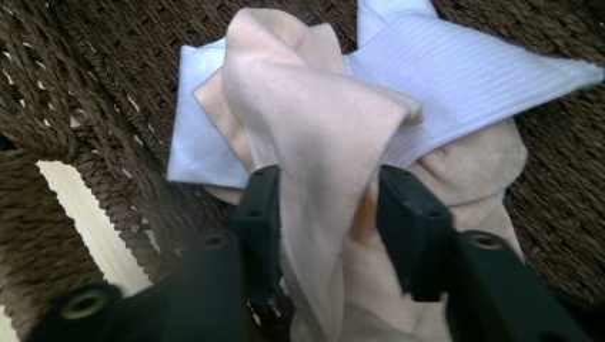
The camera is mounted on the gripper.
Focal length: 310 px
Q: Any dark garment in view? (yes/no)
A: no
Q: Which of these two is further from the camera: the point at <528, 262>, the point at <236, 240>?
A: point at <528, 262>
Q: The point at <84, 87> and the peach cloth at <314, 136>: which is further from the camera?
A: point at <84, 87>
Q: Point to a white ribbed cloth, then give the depth in inches.
A: <471, 79>, 5.4in
